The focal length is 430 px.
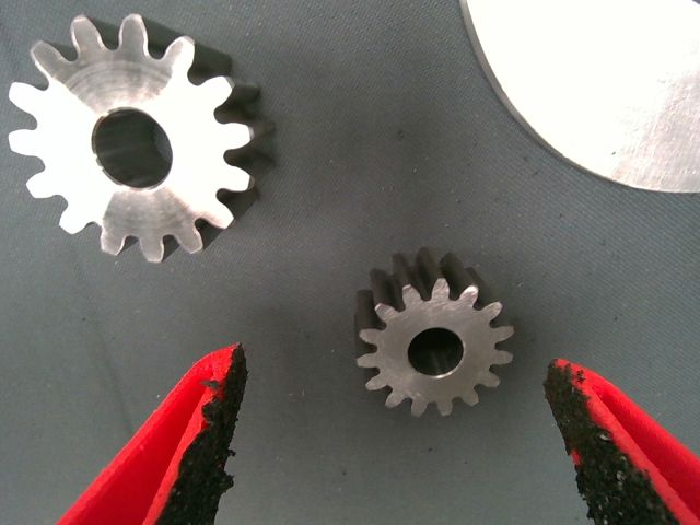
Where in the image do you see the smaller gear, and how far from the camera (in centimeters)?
[436, 348], 12.5 centimeters

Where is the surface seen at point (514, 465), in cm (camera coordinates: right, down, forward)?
(6.1, 7.7, 16.5)

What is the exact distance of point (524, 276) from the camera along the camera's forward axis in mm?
136

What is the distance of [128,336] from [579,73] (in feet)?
0.50

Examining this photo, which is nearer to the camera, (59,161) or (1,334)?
(59,161)

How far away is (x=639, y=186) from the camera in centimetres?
11.8

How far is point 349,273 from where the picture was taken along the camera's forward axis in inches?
5.24

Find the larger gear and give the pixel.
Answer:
(131, 148)

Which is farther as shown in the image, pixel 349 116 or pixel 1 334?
pixel 1 334

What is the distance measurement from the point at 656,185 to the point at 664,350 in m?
0.06

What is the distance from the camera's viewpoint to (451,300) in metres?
0.11

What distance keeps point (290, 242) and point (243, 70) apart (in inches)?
1.91

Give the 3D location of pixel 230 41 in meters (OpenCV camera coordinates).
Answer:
(-0.033, -0.058, 0.109)

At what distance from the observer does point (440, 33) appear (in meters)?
0.11

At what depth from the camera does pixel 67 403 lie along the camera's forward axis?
0.15 m

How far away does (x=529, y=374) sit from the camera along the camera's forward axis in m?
0.15

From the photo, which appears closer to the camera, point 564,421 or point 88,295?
point 564,421

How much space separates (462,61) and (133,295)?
0.389 ft

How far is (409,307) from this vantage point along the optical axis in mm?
111
